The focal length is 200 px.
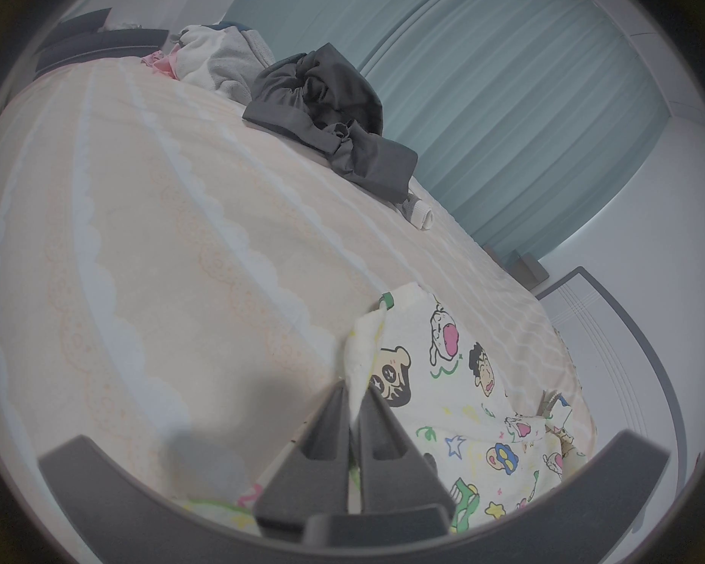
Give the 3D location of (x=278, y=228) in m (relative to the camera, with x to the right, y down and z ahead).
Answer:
(-0.053, -0.038, 0.132)

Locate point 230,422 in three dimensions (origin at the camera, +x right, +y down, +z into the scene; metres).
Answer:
(-0.047, 0.053, 0.057)

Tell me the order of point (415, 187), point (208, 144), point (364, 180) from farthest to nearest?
1. point (415, 187)
2. point (364, 180)
3. point (208, 144)

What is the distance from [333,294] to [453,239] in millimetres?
511

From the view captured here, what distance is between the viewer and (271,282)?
105 millimetres

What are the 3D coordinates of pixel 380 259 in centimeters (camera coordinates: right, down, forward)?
(2.8, -2.2, 19.3)

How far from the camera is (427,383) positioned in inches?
4.47

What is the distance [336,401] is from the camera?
0.072m

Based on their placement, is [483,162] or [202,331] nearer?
[202,331]

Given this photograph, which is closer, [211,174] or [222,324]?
[222,324]

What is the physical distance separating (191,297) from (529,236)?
1738 millimetres

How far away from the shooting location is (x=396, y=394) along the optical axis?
9.9cm

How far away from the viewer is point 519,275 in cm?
109.1

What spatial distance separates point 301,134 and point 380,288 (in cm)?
23.2

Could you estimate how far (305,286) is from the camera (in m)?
0.118

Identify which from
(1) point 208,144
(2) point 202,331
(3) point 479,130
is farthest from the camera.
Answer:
(3) point 479,130

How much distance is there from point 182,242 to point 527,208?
1645mm

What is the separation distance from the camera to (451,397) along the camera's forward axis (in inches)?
4.66

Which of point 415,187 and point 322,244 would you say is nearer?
point 322,244

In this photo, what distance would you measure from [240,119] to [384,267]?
28.4 centimetres

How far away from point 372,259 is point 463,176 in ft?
4.132

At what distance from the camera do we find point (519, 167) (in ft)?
2.829

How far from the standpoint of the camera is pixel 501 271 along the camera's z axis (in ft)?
2.542
